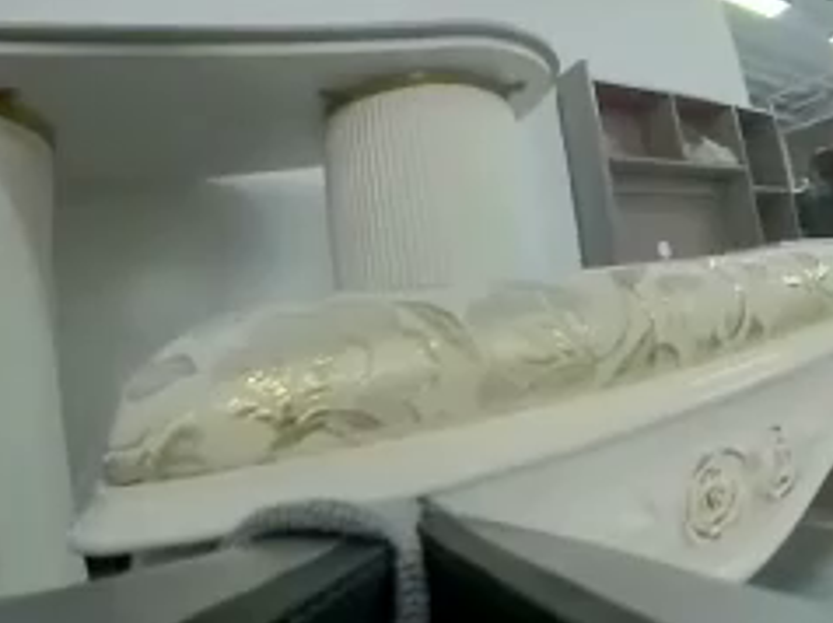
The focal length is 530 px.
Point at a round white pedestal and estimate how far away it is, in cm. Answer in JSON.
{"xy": [421, 162], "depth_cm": 63.9}
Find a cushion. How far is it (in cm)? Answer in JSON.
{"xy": [358, 369], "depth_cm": 10.6}
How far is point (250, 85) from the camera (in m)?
0.626
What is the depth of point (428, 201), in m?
0.636
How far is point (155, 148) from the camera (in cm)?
78.9
